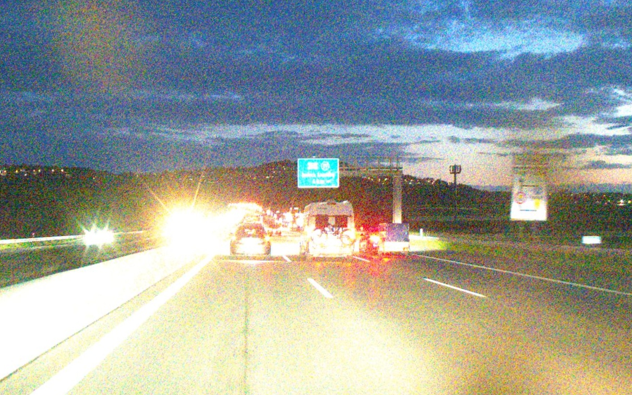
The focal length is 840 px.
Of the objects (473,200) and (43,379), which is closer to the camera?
(43,379)

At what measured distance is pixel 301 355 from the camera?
1013 centimetres

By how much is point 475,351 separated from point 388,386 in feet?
8.94

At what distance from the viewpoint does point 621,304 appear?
1758 cm

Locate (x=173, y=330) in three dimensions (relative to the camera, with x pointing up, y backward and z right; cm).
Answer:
(-186, -1225, -211)

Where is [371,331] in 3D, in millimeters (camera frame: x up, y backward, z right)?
(-1892, -12469, 813)

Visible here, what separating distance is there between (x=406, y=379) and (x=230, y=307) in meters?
7.66

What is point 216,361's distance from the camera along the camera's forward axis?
941 cm

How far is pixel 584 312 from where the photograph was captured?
15.7 m

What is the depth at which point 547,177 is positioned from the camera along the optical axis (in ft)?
158

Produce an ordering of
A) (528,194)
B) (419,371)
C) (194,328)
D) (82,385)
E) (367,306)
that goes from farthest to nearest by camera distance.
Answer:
(528,194) → (367,306) → (194,328) → (419,371) → (82,385)

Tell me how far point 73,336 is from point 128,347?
1028 millimetres

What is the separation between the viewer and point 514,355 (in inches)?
410

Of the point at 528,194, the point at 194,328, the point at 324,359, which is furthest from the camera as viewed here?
the point at 528,194

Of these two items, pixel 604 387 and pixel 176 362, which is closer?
pixel 604 387

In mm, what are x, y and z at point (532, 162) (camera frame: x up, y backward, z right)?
(1773, -45619, 11472)

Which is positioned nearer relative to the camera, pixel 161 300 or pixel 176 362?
pixel 176 362

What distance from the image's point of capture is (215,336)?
11620 mm

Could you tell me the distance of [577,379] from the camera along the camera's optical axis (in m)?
8.81

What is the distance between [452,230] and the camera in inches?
2353

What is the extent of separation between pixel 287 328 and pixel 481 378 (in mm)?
4490

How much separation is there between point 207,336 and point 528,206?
36541mm

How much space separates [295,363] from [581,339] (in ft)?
15.3
